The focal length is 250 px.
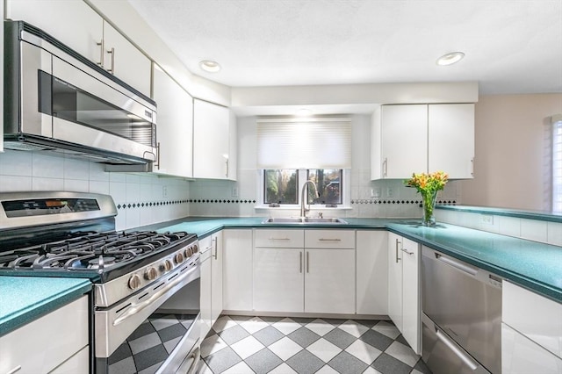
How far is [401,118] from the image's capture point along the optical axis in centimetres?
245

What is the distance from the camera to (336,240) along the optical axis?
223 centimetres

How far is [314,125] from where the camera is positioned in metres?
2.82

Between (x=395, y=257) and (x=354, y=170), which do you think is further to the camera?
(x=354, y=170)

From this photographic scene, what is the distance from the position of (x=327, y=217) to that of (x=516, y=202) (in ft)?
6.71

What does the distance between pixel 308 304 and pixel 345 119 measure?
195 cm

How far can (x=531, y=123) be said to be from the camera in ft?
8.84

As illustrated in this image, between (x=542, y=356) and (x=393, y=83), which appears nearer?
(x=542, y=356)

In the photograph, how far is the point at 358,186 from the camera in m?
2.82

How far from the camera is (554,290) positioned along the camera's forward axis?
0.80 m

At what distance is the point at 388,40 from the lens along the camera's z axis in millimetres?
1747

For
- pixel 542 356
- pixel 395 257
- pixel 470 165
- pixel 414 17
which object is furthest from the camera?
pixel 470 165

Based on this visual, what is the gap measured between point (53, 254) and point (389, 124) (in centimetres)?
263

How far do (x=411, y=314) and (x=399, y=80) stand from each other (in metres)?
2.02

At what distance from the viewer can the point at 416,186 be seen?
2180 mm

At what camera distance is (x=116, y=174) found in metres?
1.76

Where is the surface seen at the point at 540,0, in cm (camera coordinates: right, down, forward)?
(143, -103, 137)

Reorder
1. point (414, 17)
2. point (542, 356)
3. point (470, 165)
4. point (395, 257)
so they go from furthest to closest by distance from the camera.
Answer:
point (470, 165) > point (395, 257) > point (414, 17) > point (542, 356)

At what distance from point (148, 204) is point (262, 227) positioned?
994mm

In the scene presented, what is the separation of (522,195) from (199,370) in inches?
138

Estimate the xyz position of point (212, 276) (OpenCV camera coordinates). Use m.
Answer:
(-0.55, 0.71, 2.00)

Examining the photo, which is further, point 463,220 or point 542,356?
point 463,220

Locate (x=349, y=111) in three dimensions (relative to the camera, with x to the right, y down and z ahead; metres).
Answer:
(0.73, -0.82, 2.68)
